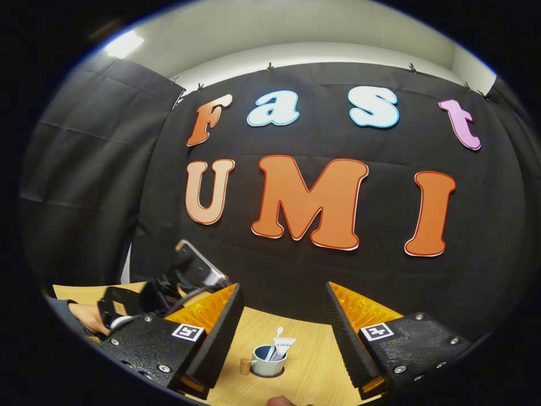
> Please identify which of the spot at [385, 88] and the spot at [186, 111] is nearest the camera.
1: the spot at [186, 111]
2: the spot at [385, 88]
2
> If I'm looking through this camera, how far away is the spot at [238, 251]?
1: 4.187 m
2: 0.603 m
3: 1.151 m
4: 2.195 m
2
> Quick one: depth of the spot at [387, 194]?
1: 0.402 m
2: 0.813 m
1
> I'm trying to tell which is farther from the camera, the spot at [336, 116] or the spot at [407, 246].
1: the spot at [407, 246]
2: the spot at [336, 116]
2
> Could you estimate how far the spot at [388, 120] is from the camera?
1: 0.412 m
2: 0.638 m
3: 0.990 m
1
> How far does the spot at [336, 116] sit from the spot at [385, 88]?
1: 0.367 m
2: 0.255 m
2
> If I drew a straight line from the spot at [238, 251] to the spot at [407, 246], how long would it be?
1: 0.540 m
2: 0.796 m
1
